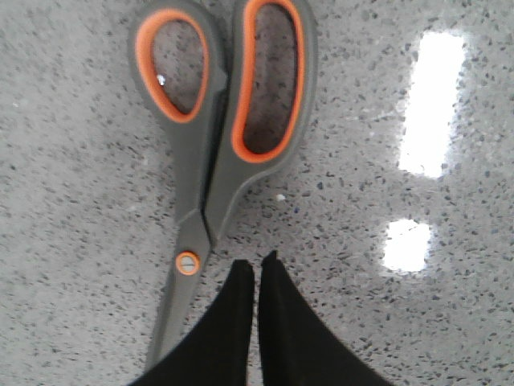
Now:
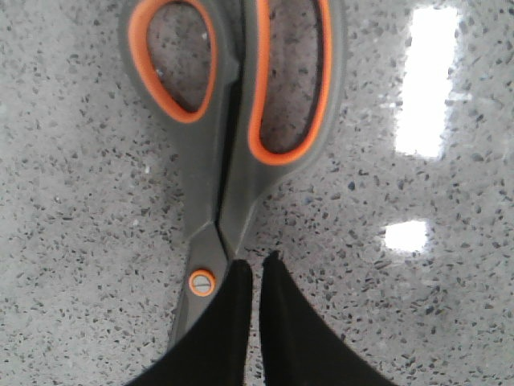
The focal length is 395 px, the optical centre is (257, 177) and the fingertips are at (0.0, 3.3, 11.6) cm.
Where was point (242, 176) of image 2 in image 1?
[226, 171]
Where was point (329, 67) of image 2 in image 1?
[301, 81]
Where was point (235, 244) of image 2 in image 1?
[217, 230]
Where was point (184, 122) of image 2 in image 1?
[178, 122]
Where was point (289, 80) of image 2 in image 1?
[270, 92]
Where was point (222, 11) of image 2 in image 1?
[215, 30]
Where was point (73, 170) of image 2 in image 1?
[81, 158]
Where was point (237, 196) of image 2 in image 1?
[221, 189]
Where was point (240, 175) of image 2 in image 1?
[224, 171]
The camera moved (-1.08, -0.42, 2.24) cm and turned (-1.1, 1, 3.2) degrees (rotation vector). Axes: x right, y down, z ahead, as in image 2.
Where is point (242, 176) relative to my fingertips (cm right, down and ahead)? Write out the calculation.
In image 1: (226, 171)
Lens distortion: small
Without the rotation = (226, 171) rotated by (1.1, -1, -3.2) degrees = (219, 165)
Disparity in x = 219 - 242 = -23 px
Pixels from centre = 219 - 257 = -38 px
Depth = (focal length * move right - pixels from centre * move ahead) / disparity = (395 * (-1.08) - (-38) * 2.24) / (-23) = (-426.6 - (-85.12)) / (-23) = -341.48 / (-23) = 14.8 cm
Right of the camera = (x - centre x) * depth / focal length = (242 - 257) * 14.8 / 395 = -0.6 cm
Down from the camera = (y - centre y) * depth / focal length = (176 - 177) * 14.8 / 395 = 0.0 cm
Offset = (right, down, depth) - fingertips = (-0.6, 0.0, 14.8) - (0.0, 3.3, 11.6) = (-0.6, -3.3, 3.2) cm
Would closing now pinch that exact spot? no
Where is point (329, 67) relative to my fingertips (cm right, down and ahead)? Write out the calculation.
In image 1: (301, 81)
Lens distortion: small
Without the rotation = (301, 81) rotated by (1.1, -1, -3.2) degrees = (289, 71)
Disparity in x = 289 - 329 = -40 px
Pixels from centre = 289 - 257 = 32 px
Depth = (focal length * move right - pixels from centre * move ahead) / disparity = (395 * (-1.08) - 32 * 2.24) / (-40) = (-426.6 - 71.68) / (-40) = -498.28 / (-40) = 12.5 cm
Right of the camera = (x - centre x) * depth / focal length = (329 - 257) * 12.5 / 395 = 2.3 cm
Down from the camera = (y - centre y) * depth / focal length = (67 - 177) * 12.5 / 395 = -3.5 cm
Offset = (right, down, depth) - fingertips = (2.3, -3.5, 12.5) - (0.0, 3.3, 11.6) = (2.3, -6.8, 0.9) cm
Would closing now pinch that exact spot? no
